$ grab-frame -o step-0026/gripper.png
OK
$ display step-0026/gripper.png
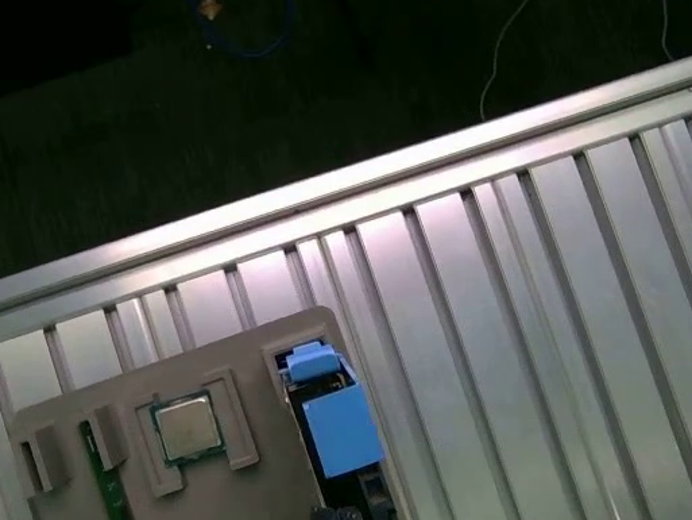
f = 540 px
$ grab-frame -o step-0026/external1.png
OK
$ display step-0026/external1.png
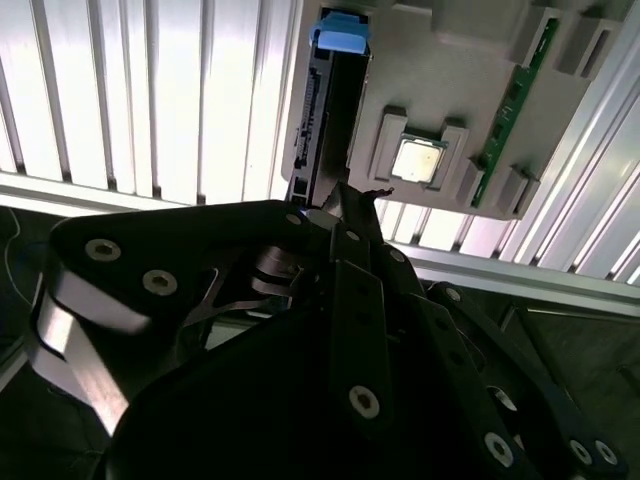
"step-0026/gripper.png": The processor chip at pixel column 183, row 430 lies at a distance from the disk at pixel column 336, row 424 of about 16 cm.
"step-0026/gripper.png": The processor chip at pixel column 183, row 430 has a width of 3 cm.
